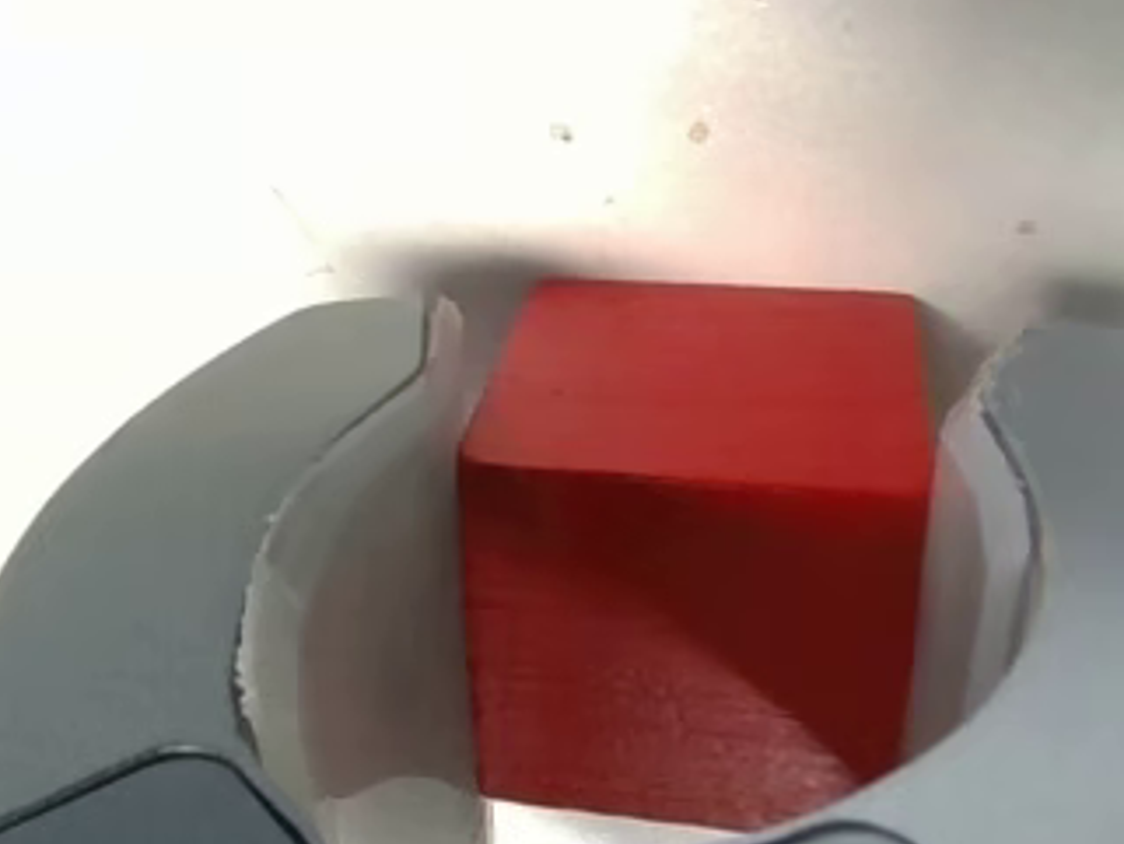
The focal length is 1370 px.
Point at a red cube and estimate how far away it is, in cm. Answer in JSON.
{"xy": [695, 460], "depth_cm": 11.4}
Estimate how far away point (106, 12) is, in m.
0.145
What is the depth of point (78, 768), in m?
0.074
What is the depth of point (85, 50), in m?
0.148
